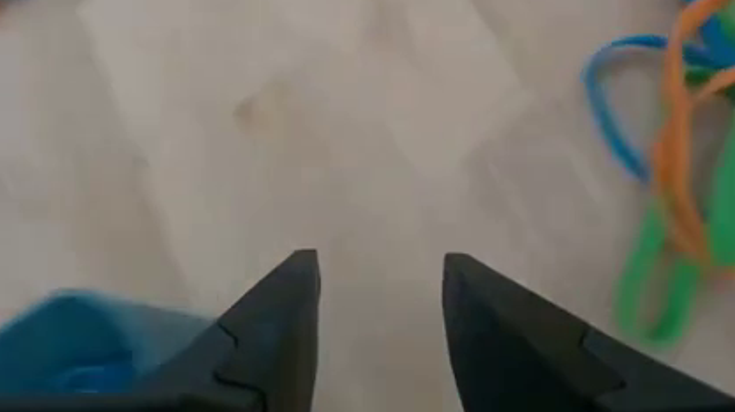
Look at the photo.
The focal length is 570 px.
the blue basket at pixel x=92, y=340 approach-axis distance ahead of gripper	0.059 metres
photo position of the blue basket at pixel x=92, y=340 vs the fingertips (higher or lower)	Lower
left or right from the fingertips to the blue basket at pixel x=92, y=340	Left
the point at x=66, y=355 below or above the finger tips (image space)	Below
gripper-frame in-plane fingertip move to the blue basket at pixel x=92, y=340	0.089 metres to the left / 0.060 metres down
